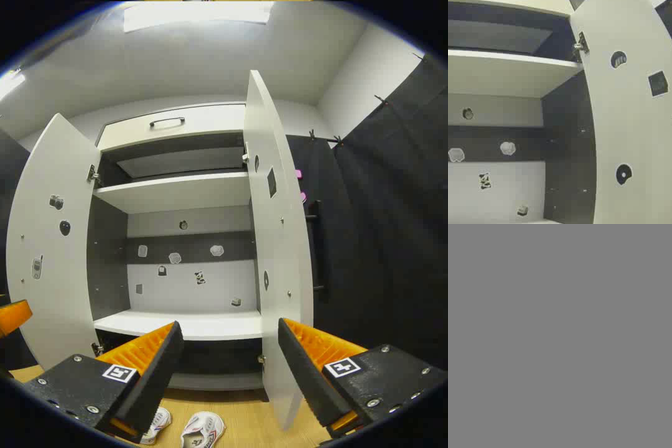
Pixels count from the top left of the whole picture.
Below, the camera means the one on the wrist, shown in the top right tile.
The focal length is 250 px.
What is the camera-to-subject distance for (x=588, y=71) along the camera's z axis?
0.608 meters

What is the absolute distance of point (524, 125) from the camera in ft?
2.606

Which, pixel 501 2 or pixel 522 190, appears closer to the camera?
pixel 501 2

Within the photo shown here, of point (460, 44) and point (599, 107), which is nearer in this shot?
point (599, 107)

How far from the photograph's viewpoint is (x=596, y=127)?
584 millimetres

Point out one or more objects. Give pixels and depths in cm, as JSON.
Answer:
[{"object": "white shoe cabinet", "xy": [474, 73], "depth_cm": 58.6}]

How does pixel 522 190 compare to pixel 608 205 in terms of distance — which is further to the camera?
pixel 522 190

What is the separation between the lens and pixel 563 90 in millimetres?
720

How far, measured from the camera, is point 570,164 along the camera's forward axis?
26.76 inches

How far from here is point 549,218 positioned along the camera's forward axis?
727 millimetres

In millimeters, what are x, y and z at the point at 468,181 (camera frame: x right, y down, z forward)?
(-251, 230, 655)

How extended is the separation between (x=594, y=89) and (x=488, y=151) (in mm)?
372

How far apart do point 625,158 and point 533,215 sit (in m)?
0.418

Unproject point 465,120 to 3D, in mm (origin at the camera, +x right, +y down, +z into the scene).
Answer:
(-279, 29, 693)

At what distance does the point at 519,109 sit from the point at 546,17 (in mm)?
334

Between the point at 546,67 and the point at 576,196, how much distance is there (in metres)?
0.373

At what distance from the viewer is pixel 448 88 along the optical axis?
645 mm

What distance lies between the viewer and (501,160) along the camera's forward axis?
2.378 feet
